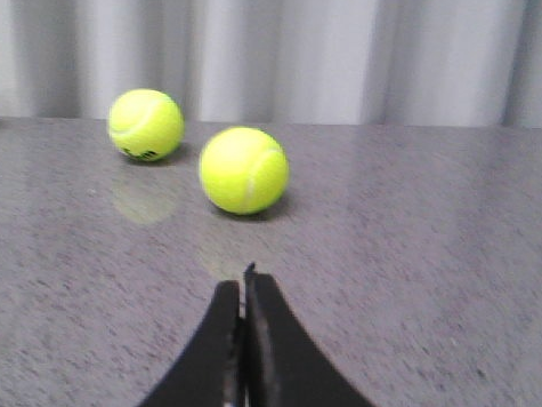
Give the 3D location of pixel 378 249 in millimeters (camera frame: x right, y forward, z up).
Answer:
(75, 401, -32)

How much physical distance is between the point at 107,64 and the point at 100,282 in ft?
1.169

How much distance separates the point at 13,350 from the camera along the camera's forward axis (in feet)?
0.916

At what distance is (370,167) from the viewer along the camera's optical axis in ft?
1.798

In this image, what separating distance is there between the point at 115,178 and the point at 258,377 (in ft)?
1.364

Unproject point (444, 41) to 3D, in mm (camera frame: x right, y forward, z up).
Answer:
(202, 664, 189)

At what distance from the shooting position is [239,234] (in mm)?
403

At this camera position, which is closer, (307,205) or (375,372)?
(375,372)

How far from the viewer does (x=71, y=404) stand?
25.2 centimetres

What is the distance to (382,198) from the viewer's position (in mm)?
482

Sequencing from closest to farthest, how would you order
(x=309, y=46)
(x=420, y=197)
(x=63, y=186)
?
(x=63, y=186)
(x=420, y=197)
(x=309, y=46)

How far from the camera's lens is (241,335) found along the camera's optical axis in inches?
3.60

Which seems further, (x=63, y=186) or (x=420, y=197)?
(x=420, y=197)

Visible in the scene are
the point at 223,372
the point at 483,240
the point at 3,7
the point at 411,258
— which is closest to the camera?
the point at 223,372

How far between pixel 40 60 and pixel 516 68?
55.9 cm

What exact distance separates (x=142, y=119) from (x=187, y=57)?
190 mm

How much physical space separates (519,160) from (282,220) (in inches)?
11.97

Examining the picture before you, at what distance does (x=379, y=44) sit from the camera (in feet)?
2.118

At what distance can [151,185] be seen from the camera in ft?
1.544

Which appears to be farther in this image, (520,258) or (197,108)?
(197,108)

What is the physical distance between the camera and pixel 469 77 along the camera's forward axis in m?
0.677

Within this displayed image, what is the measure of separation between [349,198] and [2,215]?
272 millimetres

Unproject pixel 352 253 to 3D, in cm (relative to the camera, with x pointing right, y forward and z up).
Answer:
(5.5, 39.3, -3.4)
